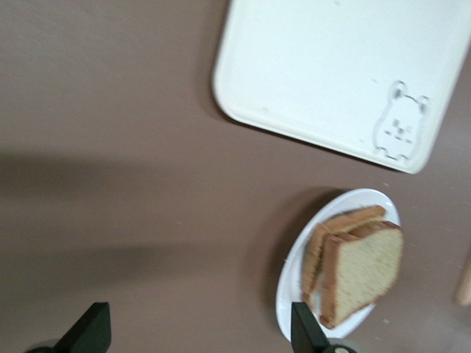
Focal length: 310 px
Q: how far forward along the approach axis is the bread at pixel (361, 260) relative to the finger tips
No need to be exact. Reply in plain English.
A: 18 centimeters in the pointing direction.
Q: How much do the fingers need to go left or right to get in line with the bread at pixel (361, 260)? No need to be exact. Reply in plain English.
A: 17 centimeters to the right.
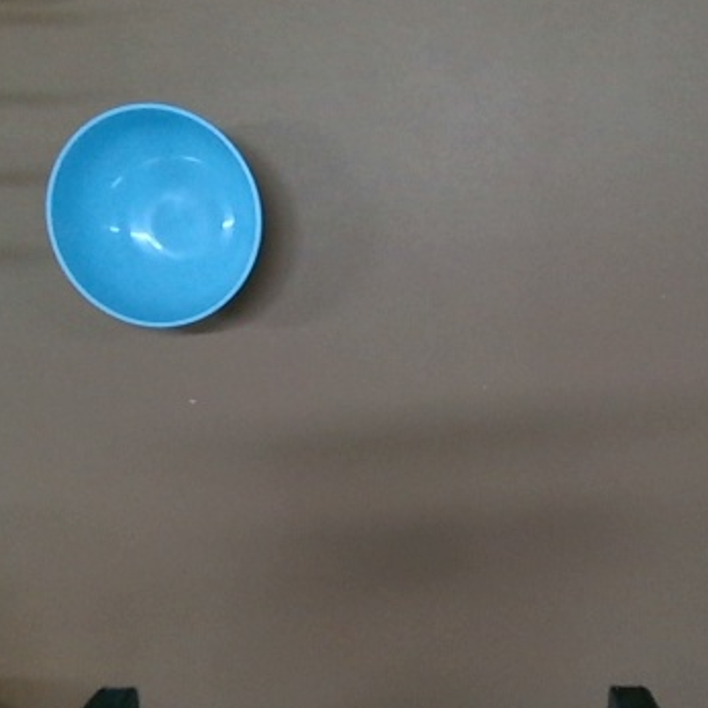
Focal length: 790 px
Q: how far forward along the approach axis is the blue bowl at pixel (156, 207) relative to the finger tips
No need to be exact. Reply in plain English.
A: 37 centimeters in the pointing direction.
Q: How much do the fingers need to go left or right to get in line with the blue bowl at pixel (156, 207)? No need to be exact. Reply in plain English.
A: 17 centimeters to the left.
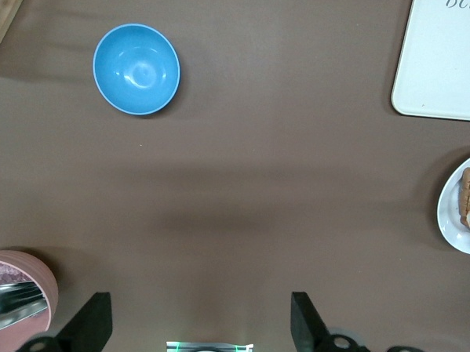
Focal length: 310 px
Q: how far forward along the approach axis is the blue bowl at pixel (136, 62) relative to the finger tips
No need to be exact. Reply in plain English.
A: 36 centimeters in the pointing direction.
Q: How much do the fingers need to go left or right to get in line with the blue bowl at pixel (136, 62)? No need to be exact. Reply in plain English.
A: 13 centimeters to the left.
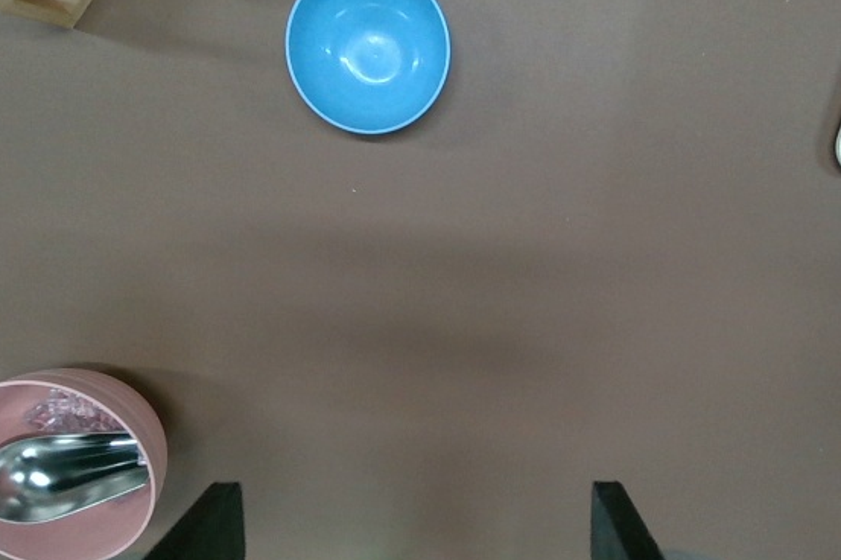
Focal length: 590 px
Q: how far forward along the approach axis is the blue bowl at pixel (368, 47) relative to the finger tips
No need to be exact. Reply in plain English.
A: 37 centimeters in the pointing direction.
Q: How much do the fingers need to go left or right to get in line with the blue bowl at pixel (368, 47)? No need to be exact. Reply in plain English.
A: 7 centimeters to the left.
